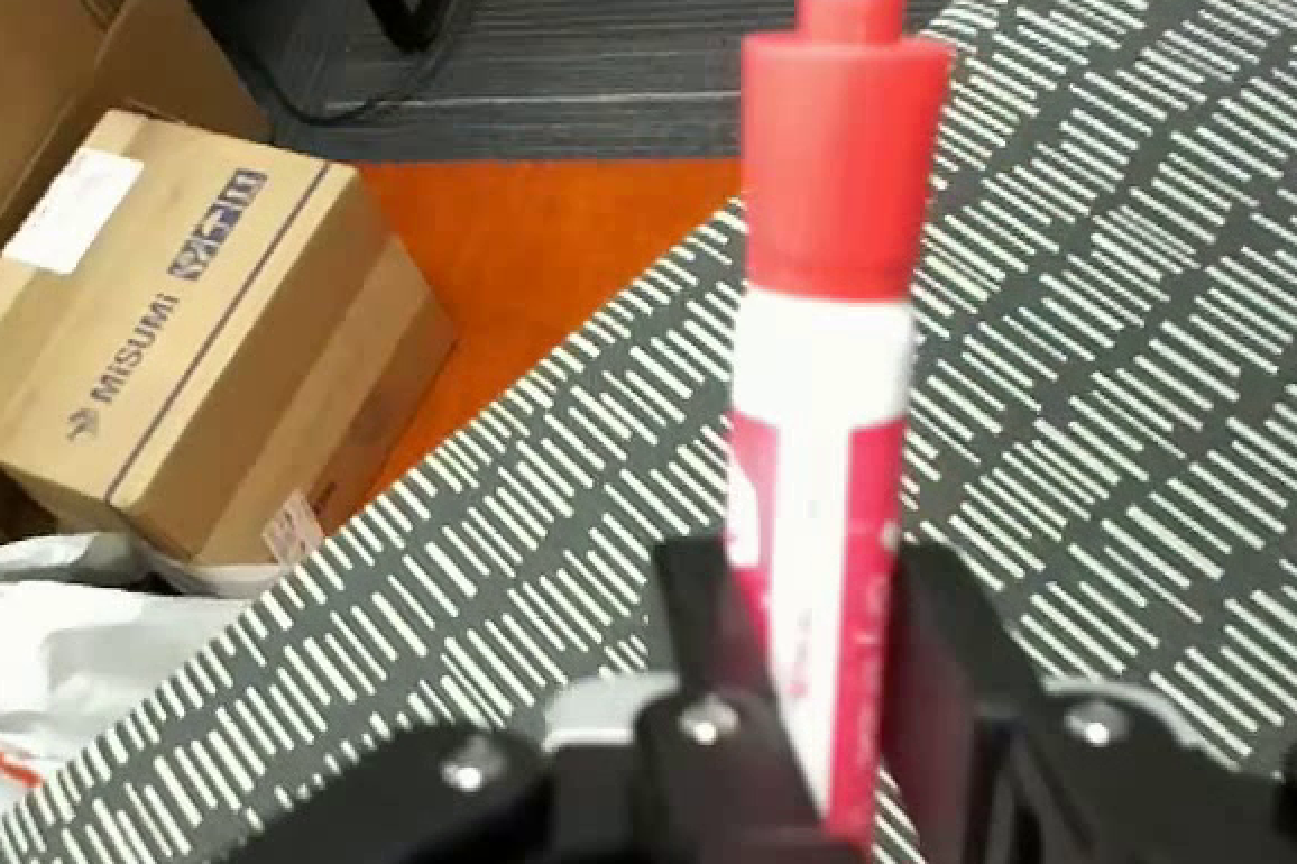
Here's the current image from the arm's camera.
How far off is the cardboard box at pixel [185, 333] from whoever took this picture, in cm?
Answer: 108.2 cm
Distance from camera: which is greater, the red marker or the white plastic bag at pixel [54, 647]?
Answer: The white plastic bag
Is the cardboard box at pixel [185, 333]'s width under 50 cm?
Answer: Yes
